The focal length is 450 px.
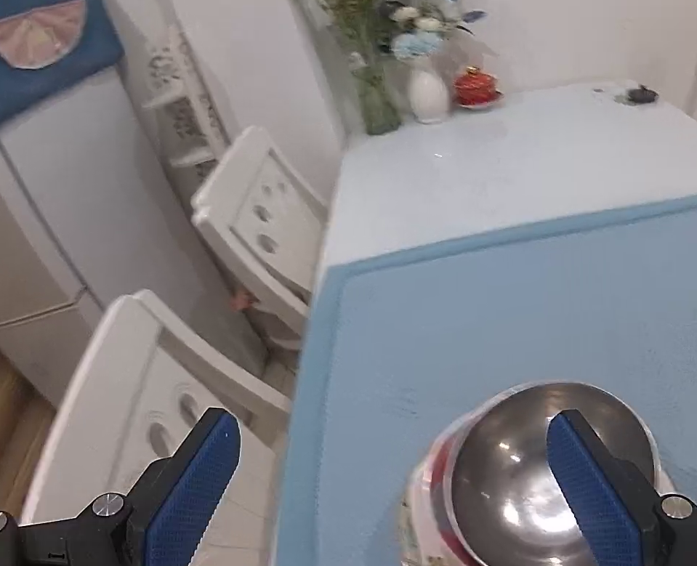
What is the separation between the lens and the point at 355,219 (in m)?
0.71

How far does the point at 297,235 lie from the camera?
0.78 m

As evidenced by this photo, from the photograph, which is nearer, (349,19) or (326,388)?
(326,388)

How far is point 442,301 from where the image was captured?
0.49 metres

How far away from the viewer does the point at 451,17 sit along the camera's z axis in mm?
867

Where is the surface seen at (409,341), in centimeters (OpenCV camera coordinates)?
(6.4, 6.1, 46.2)

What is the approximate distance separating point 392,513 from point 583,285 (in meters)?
0.31

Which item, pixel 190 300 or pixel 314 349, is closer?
pixel 314 349

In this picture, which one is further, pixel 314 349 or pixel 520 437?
pixel 314 349

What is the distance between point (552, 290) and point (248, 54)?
74.5 cm

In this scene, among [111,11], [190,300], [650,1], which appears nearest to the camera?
[650,1]

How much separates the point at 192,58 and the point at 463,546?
96.4cm

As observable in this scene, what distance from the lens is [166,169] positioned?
1.17 metres

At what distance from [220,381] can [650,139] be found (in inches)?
32.02

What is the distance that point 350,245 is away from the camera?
659 millimetres

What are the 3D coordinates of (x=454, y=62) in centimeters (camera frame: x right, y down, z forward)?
(24.6, -53.6, 95.9)

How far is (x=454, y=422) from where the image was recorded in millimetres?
374

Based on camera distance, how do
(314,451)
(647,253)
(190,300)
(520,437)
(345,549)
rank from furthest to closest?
(190,300)
(647,253)
(314,451)
(345,549)
(520,437)

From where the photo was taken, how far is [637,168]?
590 millimetres

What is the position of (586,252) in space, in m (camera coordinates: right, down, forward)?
(0.281, -0.038, 0.474)

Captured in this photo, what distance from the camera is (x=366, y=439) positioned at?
388 mm

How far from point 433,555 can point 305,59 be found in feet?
2.84

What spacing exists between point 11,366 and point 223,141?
0.96 metres
